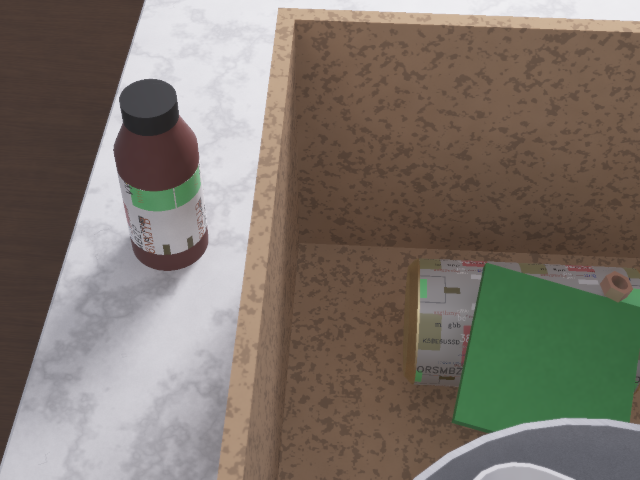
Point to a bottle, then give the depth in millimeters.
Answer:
(160,178), 592 millimeters

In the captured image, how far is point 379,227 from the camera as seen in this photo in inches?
25.48

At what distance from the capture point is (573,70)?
0.549m

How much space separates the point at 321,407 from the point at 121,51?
1.421 meters

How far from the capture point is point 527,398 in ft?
1.699

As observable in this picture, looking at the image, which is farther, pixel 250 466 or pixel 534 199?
pixel 534 199

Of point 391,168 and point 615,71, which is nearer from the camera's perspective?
point 615,71

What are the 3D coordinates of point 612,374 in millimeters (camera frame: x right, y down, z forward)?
(139, 64, 529)

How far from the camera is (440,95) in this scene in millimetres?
566

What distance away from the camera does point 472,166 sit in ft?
1.982

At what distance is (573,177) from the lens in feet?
1.989

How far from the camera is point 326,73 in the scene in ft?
1.835

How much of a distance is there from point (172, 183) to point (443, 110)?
15.0 cm

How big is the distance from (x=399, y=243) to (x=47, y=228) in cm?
108.8

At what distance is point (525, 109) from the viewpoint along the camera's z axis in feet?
1.871

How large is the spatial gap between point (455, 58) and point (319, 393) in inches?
7.47

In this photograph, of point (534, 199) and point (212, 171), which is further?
point (212, 171)

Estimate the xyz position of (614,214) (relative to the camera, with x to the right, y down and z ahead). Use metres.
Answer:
(0.166, -0.014, 0.627)
